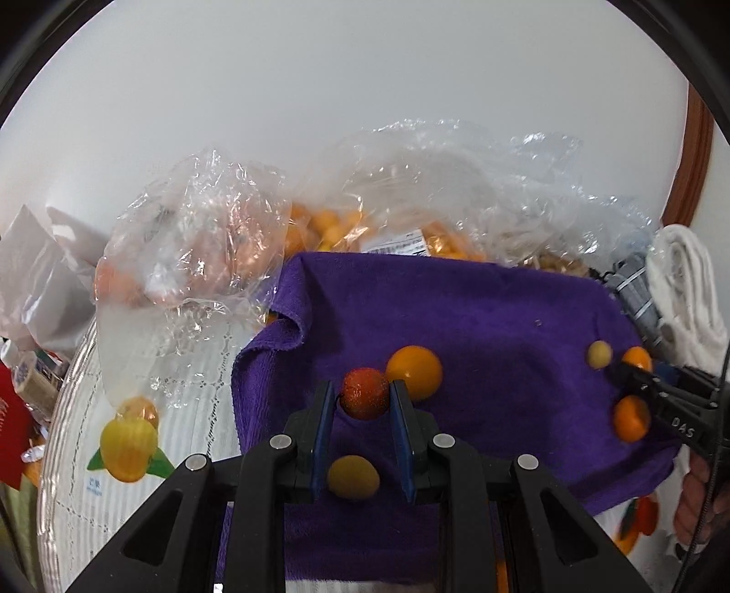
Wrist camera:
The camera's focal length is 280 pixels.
camera range to the yellow fruit at <353, 477>	0.118 m.
camera range to point <442, 346>	0.198 m.
camera range to the small red fruit at <365, 392>	0.114 m.
camera range to the small orange fruit at <415, 372>	0.153 m.
camera range to point <468, 397>	0.170 m.
